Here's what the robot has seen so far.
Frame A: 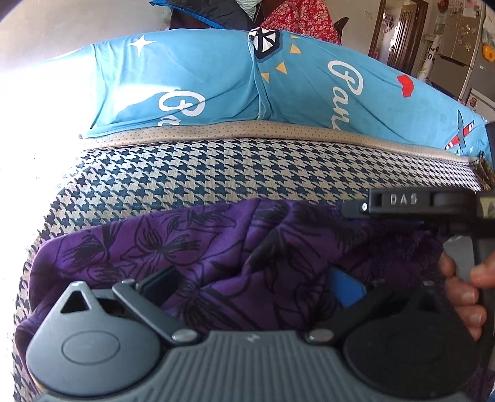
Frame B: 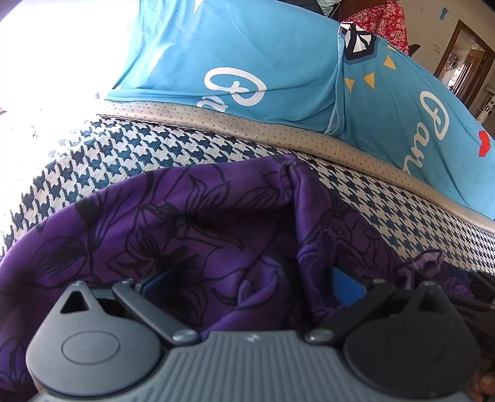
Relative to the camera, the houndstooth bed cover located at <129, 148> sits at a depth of 21.0 cm.
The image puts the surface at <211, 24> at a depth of 20.5 cm.
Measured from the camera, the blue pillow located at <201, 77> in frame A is 31.8 cm away.
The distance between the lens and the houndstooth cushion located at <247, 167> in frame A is 30.6 cm.
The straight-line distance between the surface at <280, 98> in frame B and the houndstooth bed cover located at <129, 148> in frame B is 18.6 cm.
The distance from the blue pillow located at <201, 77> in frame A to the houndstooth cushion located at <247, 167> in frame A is 17.4 cm.
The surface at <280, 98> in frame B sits 26.1 cm from the camera.
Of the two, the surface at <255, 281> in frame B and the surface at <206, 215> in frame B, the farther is the surface at <206, 215> in frame B.
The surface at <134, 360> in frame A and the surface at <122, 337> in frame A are 1.1 cm apart.
